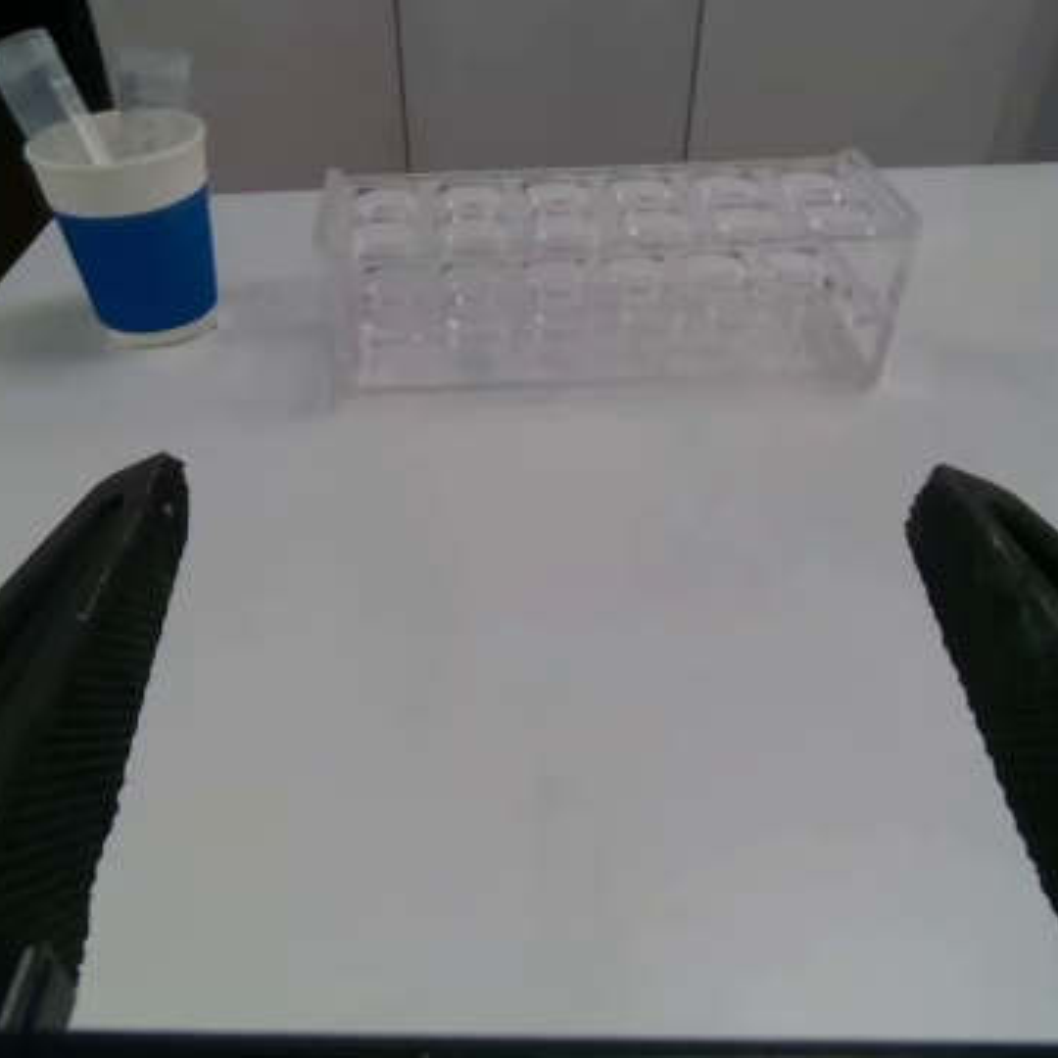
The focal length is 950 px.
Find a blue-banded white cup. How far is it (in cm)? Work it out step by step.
Position in the image: (127, 204)
Endpoints: (113, 112), (131, 341)
Size in pixels = sqrt((131 - 113)^2 + (341 - 112)^2) = 230 px
True size ≈ 10.5 cm
Depth = focal length * true size / size in pixels = 950 * 10.5 / 230 = 43.4 cm
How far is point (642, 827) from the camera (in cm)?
25.5
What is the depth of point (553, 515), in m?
0.351
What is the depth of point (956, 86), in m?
1.072
